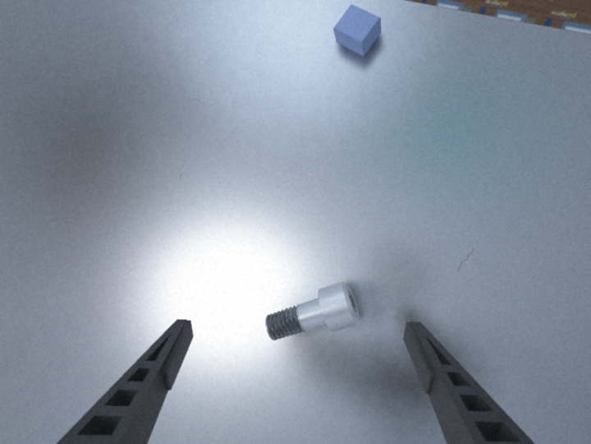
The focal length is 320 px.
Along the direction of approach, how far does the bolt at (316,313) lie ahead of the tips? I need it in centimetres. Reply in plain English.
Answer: The axial distance from the jaws to the bolt at (316,313) is 2.2 centimetres.
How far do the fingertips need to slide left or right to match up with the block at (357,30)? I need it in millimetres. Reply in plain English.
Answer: With respect to the gripper tips, the lateral displacement of the block at (357,30) is 36 millimetres right.
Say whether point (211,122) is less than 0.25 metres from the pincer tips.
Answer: yes
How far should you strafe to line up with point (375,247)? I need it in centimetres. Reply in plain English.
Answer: For the fingers to line up with point (375,247), the hand should shift 4.6 centimetres right.
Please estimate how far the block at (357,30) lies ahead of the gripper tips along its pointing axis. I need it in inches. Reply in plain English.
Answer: For the fingertips to be even with the block at (357,30), the arm must advance 4.5 inches.
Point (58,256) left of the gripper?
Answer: yes
